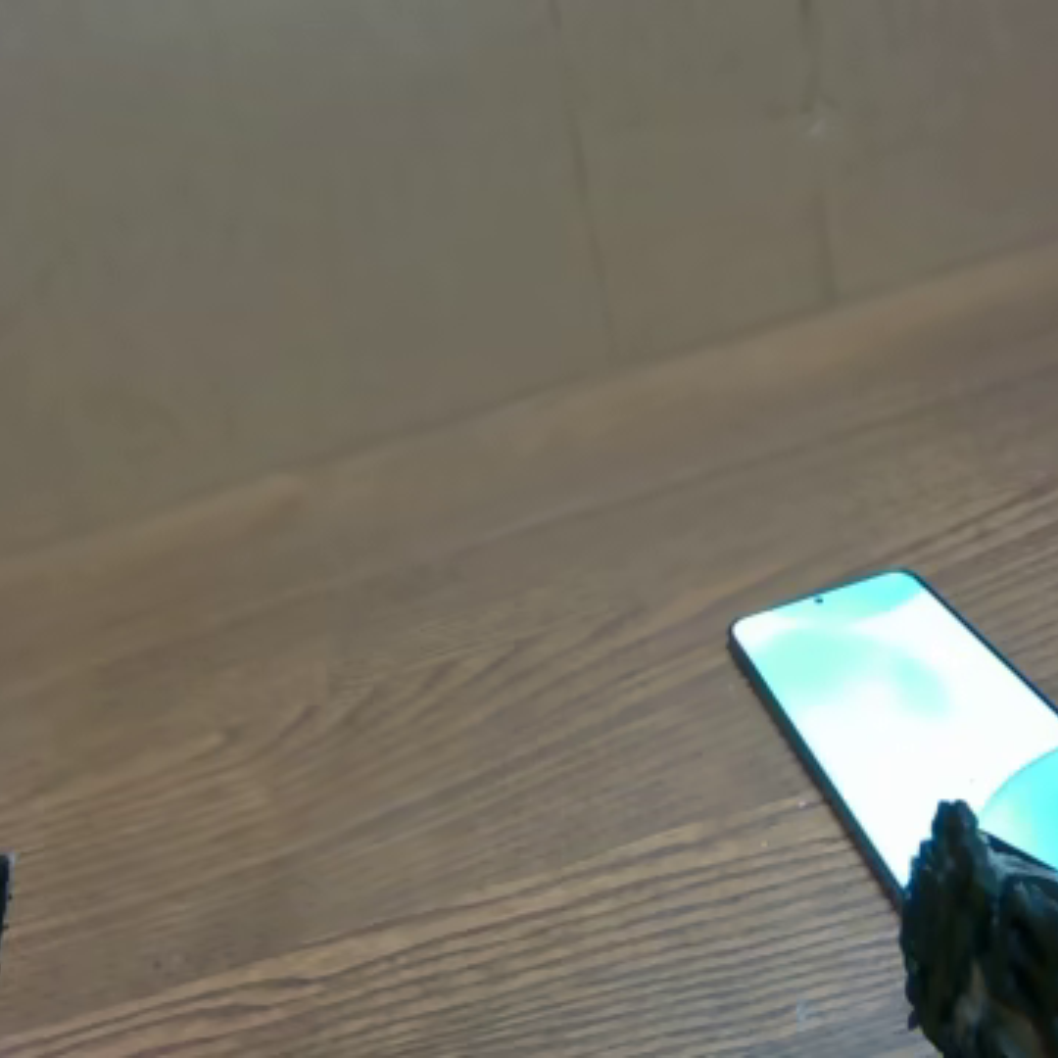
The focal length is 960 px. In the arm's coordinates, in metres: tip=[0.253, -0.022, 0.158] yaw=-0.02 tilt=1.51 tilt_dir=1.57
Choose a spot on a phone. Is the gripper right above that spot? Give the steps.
Phone: pixel (921, 724)
Where the gripper would land: below the image
Gap right in the image ≈ 0.108 m
Gap up in the image ≈ 0.165 m
Image right, in the arm's axes = (cos(yaw), sin(yaw)) = (cos(-0.02), sin(-0.02)) = (1.000, -0.020)
Image up, in the arm's axes = (-sin(yaw), cos(yaw)) = (0.020, 1.000)
Move = gap right × image right + gap up × image up = 0.108 × (1.000, -0.020) + 0.165 × (0.020, 1.000) = (0.111, 0.163) m
New position = tip + move = (0.253, -0.022) + (0.111, 0.163) = (0.364, 0.141) m
Distance to move = √(0.111² + 0.163²) = 0.197 m
Lined up (within 0.02 m)? 0.197 ≥ 0.02, so no
